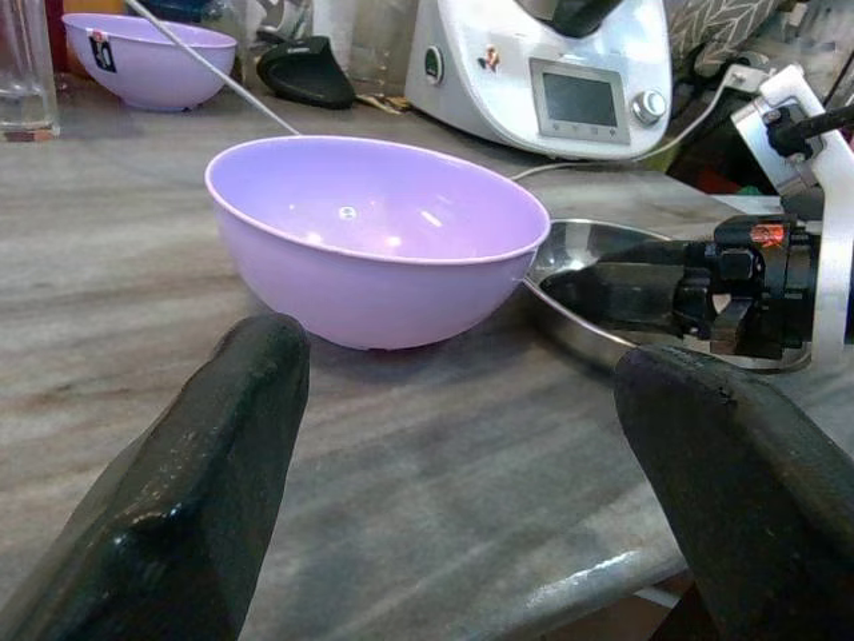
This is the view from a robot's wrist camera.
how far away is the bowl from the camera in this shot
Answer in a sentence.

The depth of the bowl is 29.0 cm.

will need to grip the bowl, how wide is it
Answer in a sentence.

The span of the bowl from edge to edge is 11.5 cm.

